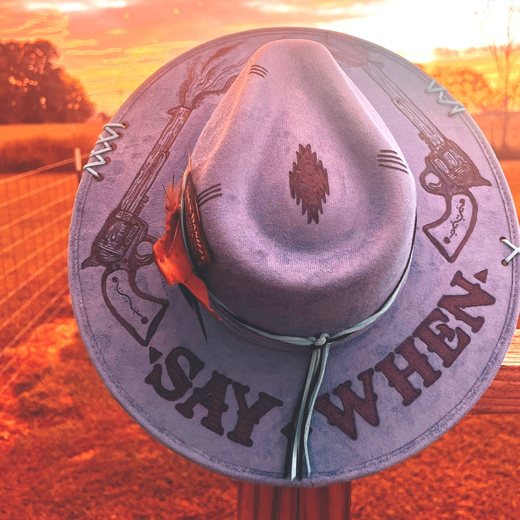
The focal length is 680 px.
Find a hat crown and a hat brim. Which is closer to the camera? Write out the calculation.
Hat crown: at (301, 193), depth ≈ 48.3 cm
Hat brim: at (227, 361), depth ≈ 55.3 cm
Comparison: 48.3 < 55.3
Answer: hat crown
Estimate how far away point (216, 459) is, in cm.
52.0
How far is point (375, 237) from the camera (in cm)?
48.4
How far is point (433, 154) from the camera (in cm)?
64.5
